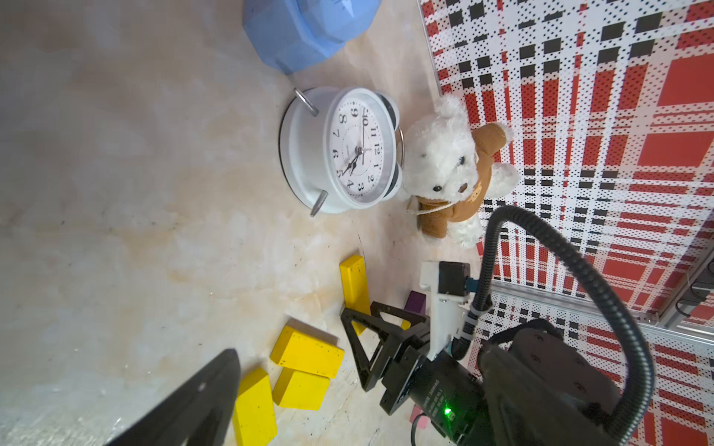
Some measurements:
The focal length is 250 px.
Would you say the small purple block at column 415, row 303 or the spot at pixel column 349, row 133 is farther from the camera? the small purple block at column 415, row 303
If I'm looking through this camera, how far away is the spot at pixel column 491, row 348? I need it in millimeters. 92 millimeters
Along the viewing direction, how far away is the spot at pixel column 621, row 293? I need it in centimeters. 70.6 centimeters
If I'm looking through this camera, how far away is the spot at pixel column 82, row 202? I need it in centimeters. 13.2 centimeters
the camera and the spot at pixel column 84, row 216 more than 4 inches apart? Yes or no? yes
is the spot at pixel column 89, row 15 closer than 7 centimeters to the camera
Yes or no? no
